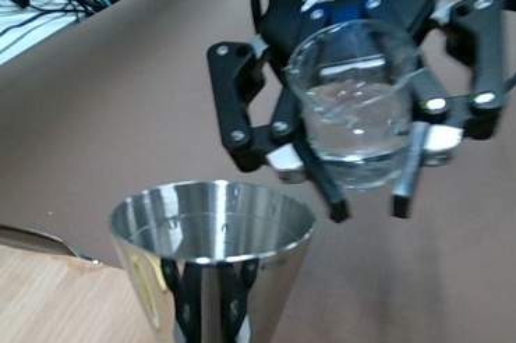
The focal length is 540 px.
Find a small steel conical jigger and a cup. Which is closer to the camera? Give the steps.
Small steel conical jigger: pixel (200, 301), depth ≈ 11.1 cm
Cup: pixel (349, 71), depth ≈ 22.3 cm
Depths: 11.1 < 22.3
Answer: small steel conical jigger
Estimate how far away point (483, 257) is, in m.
0.41
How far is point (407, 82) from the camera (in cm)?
22.0
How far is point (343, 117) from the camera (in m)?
0.23
